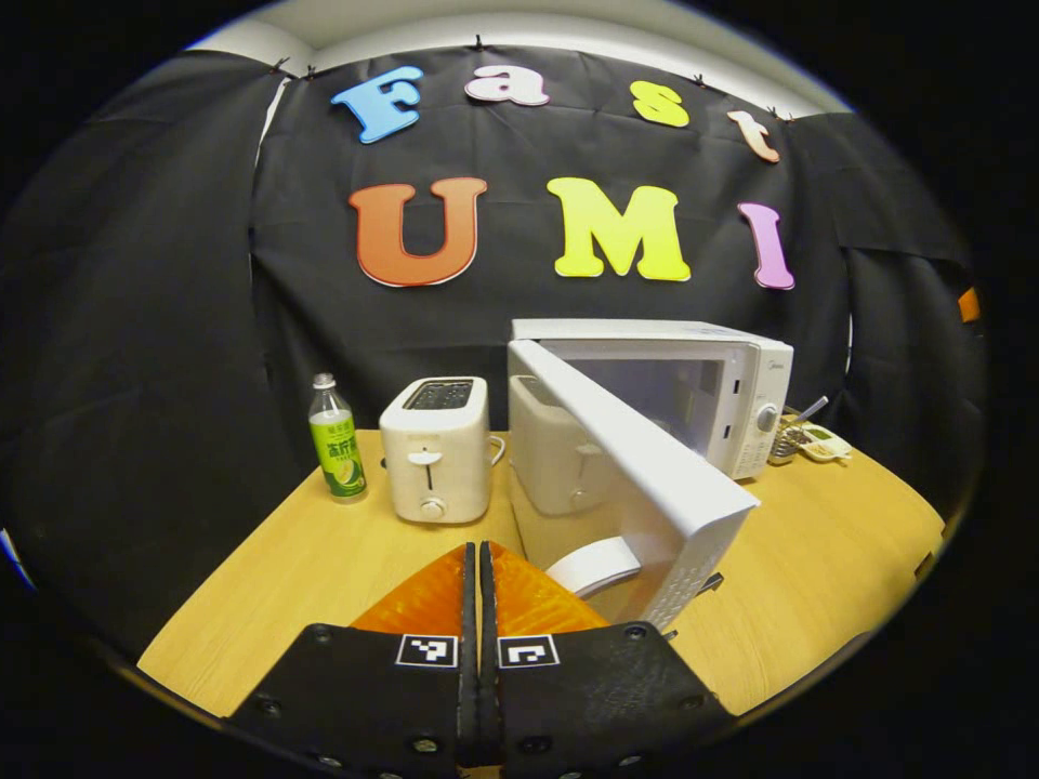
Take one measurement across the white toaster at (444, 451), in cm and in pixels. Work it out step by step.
Physical size ≈ 11.7 cm
Edge pixels: (384, 454), (488, 449)
Size in the image = sqrt((488 - 384)^2 + (454 - 449)^2) = 104 px
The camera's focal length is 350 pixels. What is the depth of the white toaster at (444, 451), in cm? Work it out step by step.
Distance = focal length * physical size / size in the image = 350 * 11.7 / 104 = 39.4 cm
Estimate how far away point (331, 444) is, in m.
0.416
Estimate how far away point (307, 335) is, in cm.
68.8
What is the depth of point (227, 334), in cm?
56.3
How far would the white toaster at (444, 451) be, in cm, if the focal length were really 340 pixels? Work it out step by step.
Distance = focal length * physical size / size in the image = 340 * 11.7 / 104 = 38.2 cm
